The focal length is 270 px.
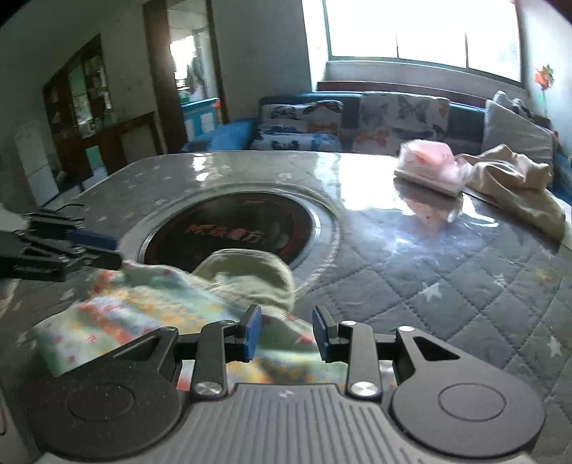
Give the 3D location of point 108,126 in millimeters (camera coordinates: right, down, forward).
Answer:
(-1986, -1351, 2260)

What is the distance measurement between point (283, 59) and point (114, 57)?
7.032 ft

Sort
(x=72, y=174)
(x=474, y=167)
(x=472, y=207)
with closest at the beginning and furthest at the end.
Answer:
(x=472, y=207) < (x=474, y=167) < (x=72, y=174)

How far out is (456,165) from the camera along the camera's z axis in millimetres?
330

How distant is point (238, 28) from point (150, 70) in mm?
1114

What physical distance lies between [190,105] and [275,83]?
1594 millimetres

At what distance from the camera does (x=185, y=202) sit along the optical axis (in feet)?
1.398

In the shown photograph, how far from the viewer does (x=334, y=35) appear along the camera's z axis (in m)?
1.983

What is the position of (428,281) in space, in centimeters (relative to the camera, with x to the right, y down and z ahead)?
(13.4, 3.2, 22.3)

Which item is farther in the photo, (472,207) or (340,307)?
(472,207)

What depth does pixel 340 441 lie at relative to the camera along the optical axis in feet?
0.124

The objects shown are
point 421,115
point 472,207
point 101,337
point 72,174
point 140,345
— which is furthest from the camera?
point 72,174

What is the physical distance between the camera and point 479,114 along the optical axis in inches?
50.90

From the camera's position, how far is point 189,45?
3.106 m

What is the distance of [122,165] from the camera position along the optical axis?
2.790m

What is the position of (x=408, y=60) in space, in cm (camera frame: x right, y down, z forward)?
(117.1, -180.3, 188.3)

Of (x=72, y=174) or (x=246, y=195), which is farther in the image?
(x=72, y=174)

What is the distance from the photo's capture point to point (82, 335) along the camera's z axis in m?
0.182

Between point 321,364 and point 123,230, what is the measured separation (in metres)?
0.372

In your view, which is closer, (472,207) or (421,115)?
(472,207)

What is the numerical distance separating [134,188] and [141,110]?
258.1 centimetres

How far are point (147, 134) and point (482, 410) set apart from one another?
3.164 metres

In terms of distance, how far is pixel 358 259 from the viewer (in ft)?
0.859
